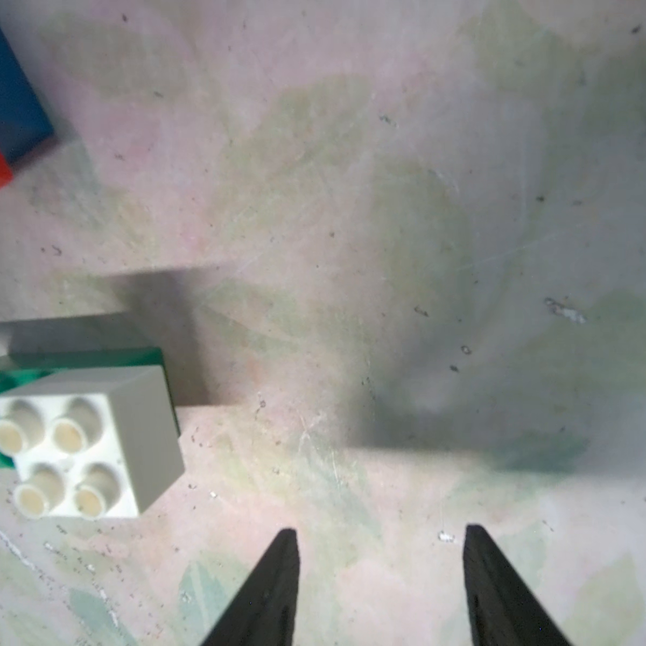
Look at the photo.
Input: Determine whether the white lego brick is within 0.2 metres of the end-effector fingertips.
Output: Yes
